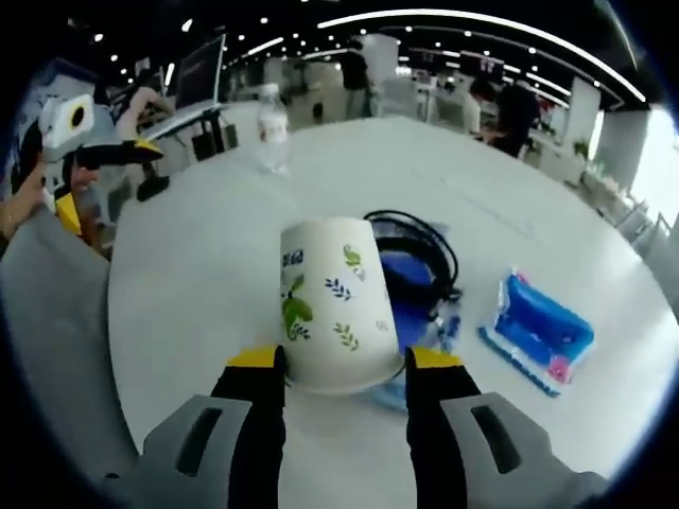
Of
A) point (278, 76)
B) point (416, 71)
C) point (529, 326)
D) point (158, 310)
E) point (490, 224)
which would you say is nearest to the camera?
point (529, 326)

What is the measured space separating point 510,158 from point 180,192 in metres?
1.045

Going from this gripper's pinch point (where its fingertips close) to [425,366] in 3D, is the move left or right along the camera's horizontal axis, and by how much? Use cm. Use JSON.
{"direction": "right", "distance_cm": 2.4}

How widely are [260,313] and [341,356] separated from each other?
129mm

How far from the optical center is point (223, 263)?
23.3 cm

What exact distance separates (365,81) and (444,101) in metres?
1.502

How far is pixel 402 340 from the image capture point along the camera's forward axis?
6.47 inches

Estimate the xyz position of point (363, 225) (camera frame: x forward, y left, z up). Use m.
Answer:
(0.115, -0.010, 0.013)

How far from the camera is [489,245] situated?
0.264m

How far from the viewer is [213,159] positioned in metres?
0.501

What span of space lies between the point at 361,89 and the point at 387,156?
316.0 centimetres

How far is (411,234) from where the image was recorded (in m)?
0.248

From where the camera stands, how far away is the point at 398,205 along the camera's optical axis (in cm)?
32.5

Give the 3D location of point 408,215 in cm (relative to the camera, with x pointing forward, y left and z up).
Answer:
(25.0, -7.4, 3.9)

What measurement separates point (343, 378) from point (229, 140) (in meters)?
1.976

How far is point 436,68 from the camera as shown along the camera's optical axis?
7.328 ft

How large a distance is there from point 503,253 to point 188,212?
49.0 cm

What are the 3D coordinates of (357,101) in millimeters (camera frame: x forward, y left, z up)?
(2915, -197, 2282)

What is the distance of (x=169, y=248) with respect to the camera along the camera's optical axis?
248 millimetres

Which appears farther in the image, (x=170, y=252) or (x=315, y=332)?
(x=170, y=252)

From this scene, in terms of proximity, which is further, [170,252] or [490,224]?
[490,224]

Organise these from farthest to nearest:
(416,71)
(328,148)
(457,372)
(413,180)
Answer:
(416,71), (328,148), (413,180), (457,372)

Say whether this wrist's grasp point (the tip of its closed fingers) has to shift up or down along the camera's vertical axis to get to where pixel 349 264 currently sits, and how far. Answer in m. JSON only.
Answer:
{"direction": "up", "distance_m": 0.049}

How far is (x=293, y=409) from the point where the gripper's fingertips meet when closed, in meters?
0.078

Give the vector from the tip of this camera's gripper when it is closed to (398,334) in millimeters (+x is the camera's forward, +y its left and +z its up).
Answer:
(40, -32, -13)

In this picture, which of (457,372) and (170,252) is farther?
(170,252)

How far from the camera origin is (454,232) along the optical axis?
28.1cm
